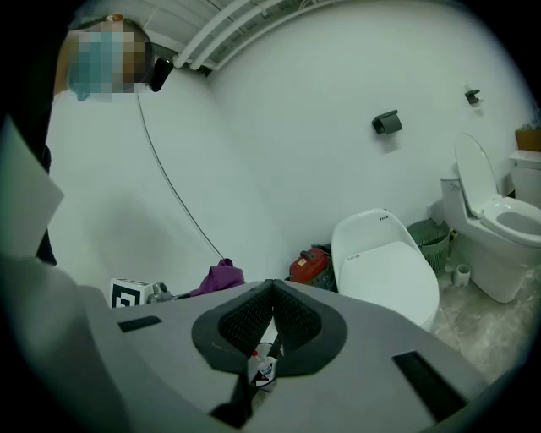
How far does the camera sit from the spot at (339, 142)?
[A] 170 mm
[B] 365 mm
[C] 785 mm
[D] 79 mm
[C] 785 mm
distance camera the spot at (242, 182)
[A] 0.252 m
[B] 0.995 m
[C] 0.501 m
[B] 0.995 m
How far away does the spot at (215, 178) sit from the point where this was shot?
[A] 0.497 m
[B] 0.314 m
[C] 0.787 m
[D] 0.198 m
[C] 0.787 m
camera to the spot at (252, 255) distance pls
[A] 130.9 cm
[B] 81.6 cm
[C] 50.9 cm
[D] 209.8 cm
[B] 81.6 cm
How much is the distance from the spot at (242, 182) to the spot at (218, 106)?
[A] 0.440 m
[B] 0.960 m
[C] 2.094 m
[B] 0.960 m
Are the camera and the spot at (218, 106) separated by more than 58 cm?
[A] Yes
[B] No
[A] Yes
